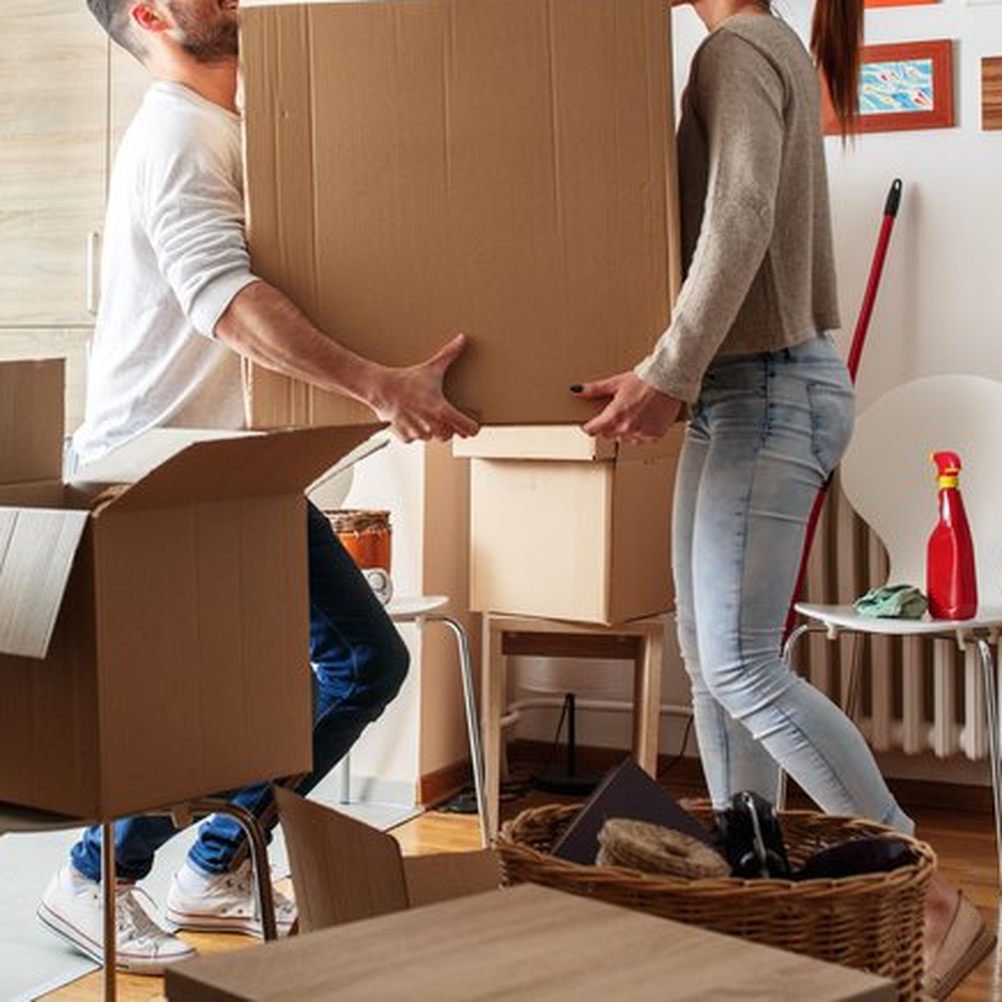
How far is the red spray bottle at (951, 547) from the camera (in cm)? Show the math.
Endpoints: (951, 451), (951, 622)
Real span ~ 29.7 cm
Span in the image = 622 - 451 = 171 px
Focal length ~ 1870 px
Distance from the camera = focal length * real span / span in the image = 1870 * 29.7 / 171 = 324.8 cm
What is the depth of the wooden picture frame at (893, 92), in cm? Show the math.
Endpoints: (843, 129), (955, 43)
Real span ~ 28.5 cm
Span in the image = sqrt((955 - 843)**2 + (129 - 43)**2) = 141 px
Distance from the camera = focal length * real span / span in the image = 1870 * 28.5 / 141 = 378.0 cm
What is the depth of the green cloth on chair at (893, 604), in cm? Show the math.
Endpoints: (853, 603), (926, 603)
Real span ~ 12.7 cm
Span in the image = 926 - 853 = 73 px
Distance from the camera = focal length * real span / span in the image = 1870 * 12.7 / 73 = 325.3 cm
